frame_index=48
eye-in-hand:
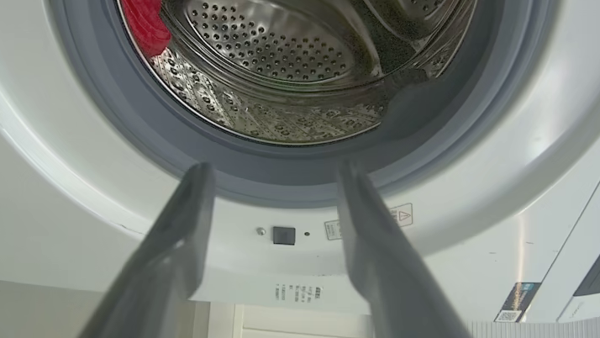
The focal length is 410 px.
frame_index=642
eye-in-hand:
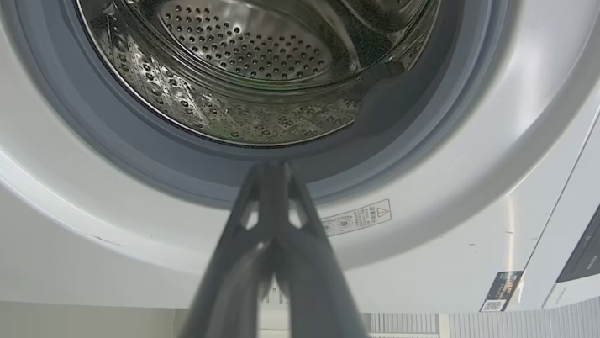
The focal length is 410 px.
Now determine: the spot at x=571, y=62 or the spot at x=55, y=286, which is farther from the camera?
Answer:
spot at x=55, y=286
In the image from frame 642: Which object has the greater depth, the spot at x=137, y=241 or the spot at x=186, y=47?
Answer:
spot at x=186, y=47
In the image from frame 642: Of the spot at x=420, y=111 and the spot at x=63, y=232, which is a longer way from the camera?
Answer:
spot at x=63, y=232
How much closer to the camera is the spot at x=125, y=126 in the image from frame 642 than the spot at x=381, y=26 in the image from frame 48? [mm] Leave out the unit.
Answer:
311
